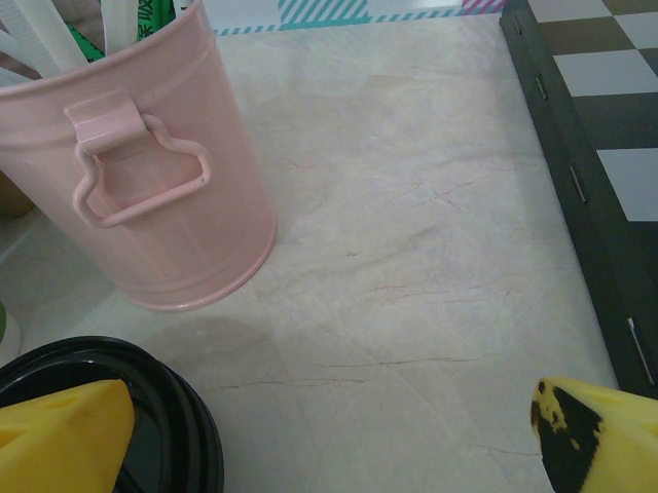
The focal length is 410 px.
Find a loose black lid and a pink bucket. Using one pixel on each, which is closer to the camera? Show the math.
Loose black lid: at (169, 443), depth ~ 11.2 cm
Pink bucket: at (154, 174), depth ~ 13.6 cm
Comparison: 11.2 < 13.6
Answer: loose black lid
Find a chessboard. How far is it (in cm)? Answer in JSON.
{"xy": [597, 123], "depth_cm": 17.6}
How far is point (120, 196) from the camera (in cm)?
13.6
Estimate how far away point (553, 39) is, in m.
0.225
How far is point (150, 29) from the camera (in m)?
0.134
